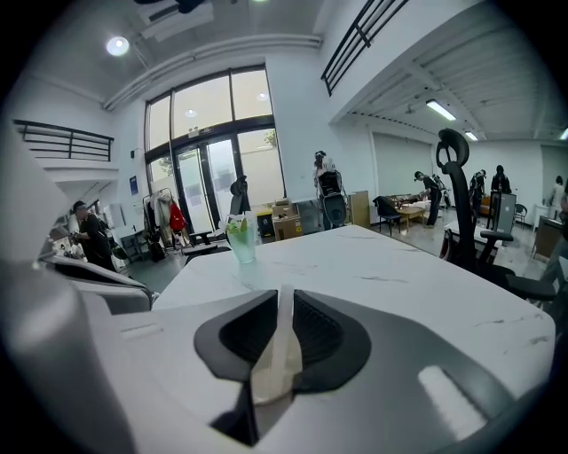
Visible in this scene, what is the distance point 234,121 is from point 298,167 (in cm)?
181.8

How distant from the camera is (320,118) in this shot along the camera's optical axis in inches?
95.00

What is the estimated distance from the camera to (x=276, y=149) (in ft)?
9.12

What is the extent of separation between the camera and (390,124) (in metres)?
2.48

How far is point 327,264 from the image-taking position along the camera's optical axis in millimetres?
309

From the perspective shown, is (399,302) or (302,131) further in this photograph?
(302,131)

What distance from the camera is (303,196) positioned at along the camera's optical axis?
2.84 metres

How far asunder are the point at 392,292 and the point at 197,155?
3.71 m

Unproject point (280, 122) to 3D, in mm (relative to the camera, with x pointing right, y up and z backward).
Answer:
(-128, 2180, -2450)

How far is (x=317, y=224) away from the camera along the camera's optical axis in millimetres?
2630

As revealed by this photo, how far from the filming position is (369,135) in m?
2.54

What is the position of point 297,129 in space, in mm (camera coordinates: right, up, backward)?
(249, 2038, -2483)

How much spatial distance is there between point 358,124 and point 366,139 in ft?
1.32

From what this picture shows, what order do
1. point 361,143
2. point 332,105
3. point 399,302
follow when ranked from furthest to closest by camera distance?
1. point 361,143
2. point 332,105
3. point 399,302

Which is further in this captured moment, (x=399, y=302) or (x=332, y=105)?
(x=332, y=105)

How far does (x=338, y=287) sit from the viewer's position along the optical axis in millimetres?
229

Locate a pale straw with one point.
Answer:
(282, 345)

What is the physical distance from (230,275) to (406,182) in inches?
178.46
